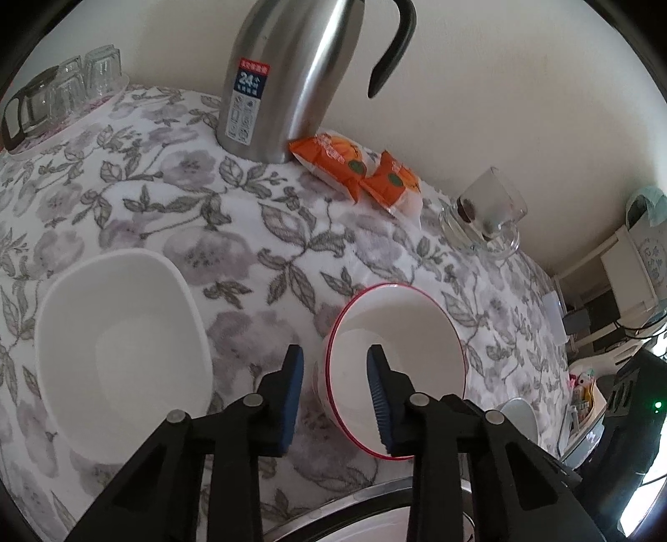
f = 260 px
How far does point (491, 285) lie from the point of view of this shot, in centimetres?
Somewhere near 33.0 centimetres.
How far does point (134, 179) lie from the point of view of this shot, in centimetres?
Somewhere near 18.7 centimetres.
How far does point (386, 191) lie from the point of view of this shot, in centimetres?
Somewhere near 26.7 centimetres.
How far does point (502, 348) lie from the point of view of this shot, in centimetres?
Somewhere near 28.2 centimetres.
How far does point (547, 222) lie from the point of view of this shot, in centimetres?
Somewhere near 40.3 centimetres.
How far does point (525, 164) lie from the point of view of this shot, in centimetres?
Somewhere near 32.5 centimetres.
